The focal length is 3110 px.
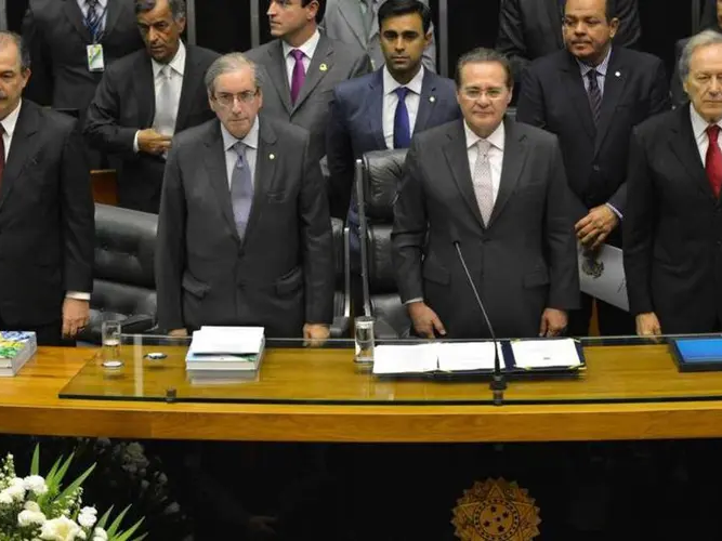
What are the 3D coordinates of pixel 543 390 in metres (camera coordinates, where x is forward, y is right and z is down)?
(7.90, 0.46, 0.30)

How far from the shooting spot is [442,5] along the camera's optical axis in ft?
46.6

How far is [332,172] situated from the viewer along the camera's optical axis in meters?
11.3

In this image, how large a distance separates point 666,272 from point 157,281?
1575 mm

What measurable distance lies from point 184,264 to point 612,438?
8.08ft

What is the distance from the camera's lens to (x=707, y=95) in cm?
930

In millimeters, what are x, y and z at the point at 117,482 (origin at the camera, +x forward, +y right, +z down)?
(7852, -615, 535)

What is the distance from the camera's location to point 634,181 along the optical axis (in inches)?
377

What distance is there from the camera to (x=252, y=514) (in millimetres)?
8069

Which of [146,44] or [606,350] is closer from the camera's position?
[606,350]

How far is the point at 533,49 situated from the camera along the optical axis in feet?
40.8

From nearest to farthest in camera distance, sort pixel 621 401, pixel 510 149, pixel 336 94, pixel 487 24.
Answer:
pixel 621 401
pixel 510 149
pixel 336 94
pixel 487 24

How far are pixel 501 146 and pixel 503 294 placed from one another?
454 millimetres

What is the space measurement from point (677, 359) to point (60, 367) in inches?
68.2

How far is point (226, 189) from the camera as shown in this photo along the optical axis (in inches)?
377

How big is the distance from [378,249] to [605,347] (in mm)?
2183

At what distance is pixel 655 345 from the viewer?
8.62m

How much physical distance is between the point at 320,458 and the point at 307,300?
1846mm

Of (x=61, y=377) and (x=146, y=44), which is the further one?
(x=146, y=44)

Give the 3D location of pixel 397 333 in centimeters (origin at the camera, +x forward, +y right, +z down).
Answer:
(1082, 13, 22)

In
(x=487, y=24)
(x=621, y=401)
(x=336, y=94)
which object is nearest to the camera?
(x=621, y=401)

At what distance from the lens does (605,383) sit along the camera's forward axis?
799 cm

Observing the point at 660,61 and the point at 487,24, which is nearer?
the point at 660,61
